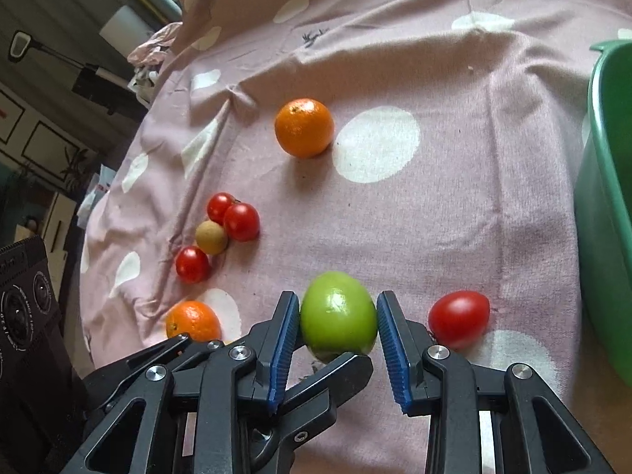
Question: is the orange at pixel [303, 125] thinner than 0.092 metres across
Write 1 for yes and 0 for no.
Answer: 1

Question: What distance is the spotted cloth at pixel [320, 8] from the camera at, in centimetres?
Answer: approx. 32.5 centimetres

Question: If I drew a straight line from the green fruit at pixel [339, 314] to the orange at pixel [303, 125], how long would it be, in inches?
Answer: approx. 5.6 inches

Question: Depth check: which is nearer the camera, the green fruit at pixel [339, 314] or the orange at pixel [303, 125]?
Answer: the green fruit

